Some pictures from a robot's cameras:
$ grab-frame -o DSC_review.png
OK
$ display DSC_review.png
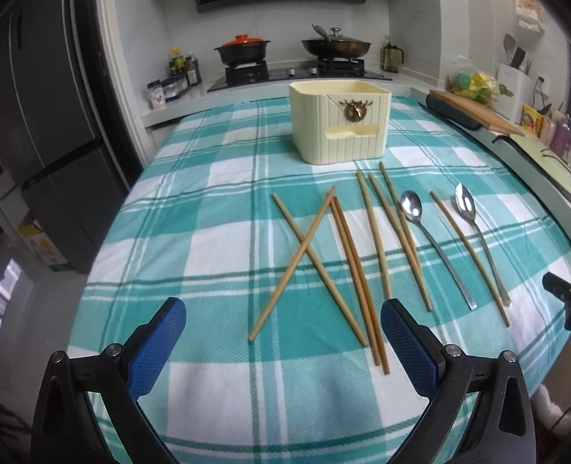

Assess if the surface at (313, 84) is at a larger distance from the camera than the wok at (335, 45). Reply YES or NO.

NO

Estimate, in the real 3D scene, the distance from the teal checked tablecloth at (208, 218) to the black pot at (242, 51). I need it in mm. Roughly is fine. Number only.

844

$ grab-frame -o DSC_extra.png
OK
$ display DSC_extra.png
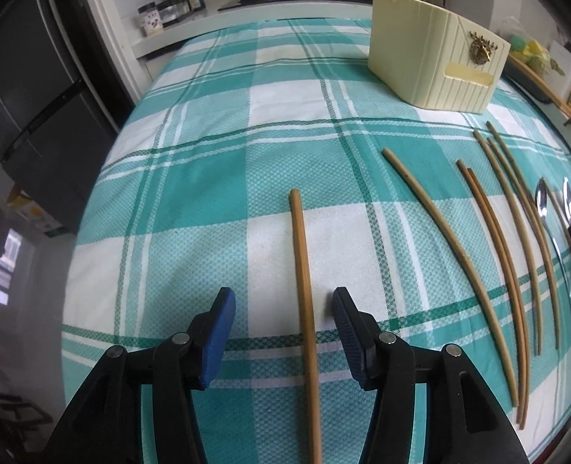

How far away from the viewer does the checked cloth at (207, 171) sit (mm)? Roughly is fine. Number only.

172

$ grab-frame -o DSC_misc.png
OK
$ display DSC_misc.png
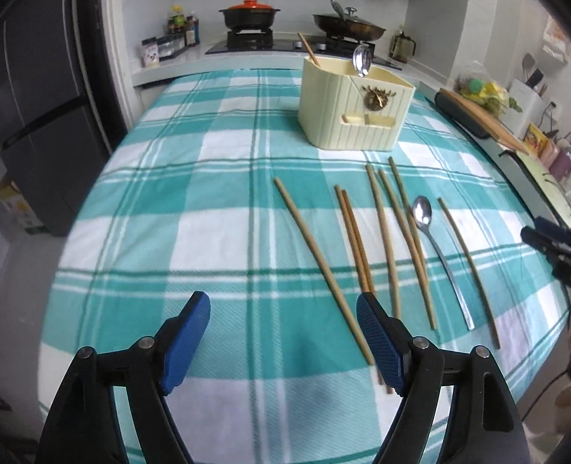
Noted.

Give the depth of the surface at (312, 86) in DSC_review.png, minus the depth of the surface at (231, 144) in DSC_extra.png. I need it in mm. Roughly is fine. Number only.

200

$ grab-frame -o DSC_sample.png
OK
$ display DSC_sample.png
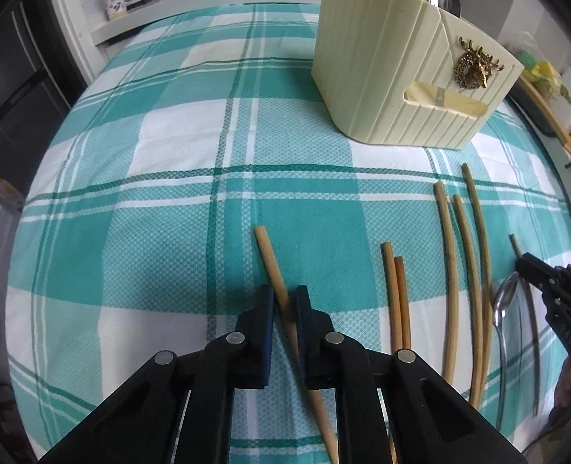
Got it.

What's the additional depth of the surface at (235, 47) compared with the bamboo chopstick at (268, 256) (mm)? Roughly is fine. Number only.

101

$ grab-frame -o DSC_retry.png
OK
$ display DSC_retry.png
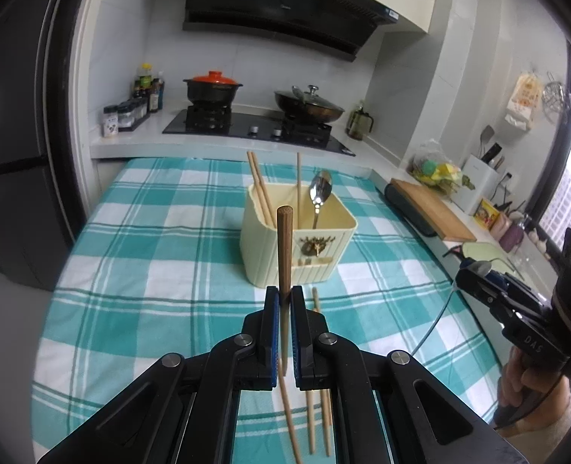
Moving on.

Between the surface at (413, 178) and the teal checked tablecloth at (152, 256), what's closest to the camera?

teal checked tablecloth at (152, 256)

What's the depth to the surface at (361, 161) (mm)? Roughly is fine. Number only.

876

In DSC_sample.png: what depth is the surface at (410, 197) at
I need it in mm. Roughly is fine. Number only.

152

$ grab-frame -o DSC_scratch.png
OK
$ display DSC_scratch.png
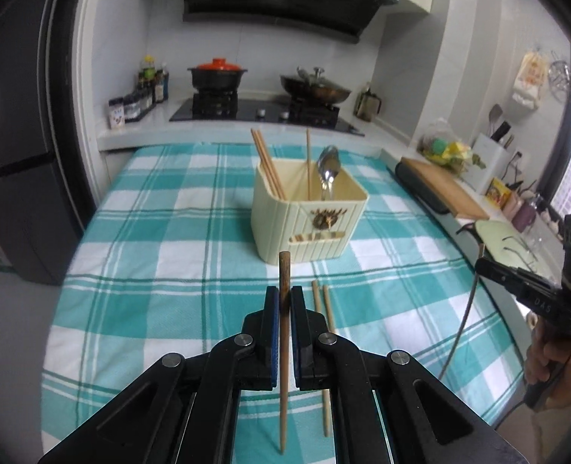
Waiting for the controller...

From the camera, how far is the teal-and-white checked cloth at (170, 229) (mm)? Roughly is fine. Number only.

386

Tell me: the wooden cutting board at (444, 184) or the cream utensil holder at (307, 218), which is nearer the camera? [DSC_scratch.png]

cream utensil holder

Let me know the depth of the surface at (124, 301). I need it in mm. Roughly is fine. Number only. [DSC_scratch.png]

267

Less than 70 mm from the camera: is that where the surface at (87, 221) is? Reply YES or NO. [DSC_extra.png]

NO

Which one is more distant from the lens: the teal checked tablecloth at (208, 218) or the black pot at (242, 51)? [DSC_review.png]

black pot

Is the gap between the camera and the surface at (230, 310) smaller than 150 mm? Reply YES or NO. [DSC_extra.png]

YES

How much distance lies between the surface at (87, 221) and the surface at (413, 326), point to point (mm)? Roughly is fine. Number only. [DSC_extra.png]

273

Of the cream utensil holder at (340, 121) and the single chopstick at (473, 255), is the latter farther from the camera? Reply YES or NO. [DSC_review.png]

NO

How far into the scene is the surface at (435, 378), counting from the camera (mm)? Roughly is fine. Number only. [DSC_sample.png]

54

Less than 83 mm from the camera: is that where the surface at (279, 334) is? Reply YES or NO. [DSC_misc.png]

NO

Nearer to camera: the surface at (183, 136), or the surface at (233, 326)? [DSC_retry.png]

surface at (233, 326)

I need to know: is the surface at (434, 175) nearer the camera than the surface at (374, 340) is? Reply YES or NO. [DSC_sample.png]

NO

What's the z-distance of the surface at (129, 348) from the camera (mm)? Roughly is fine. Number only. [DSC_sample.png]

105

